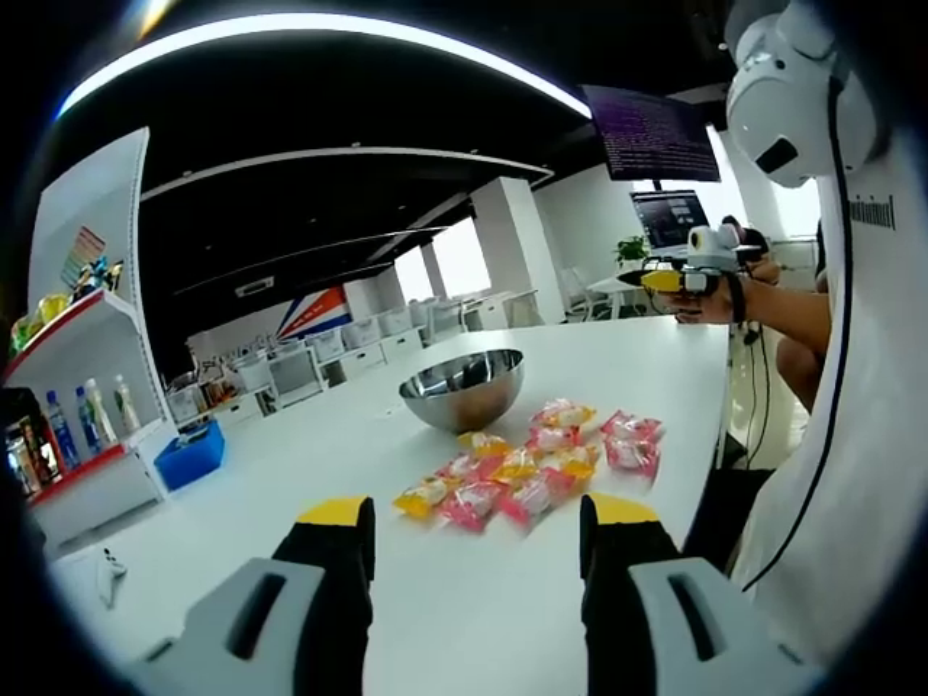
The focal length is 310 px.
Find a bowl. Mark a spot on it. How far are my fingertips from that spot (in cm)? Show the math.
Where the fingertips would meet: at (469, 471), depth ≈ 12.4 cm
Bowl: at (466, 392), depth ≈ 37.7 cm
Forward = object depth - fingertip depth = 37.7 - 12.4 = 25.3 cm
Right of the fingertips ≈ -0.9 cm
Down from the fingertips ≈ -0.2 cm
Distance = √(forward² + right² + down²) = √(25.3² + (-0.9)² + (-0.2)²) = 25.3 cm
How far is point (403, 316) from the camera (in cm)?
283.9
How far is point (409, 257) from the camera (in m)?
5.820
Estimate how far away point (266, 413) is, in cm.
196.5
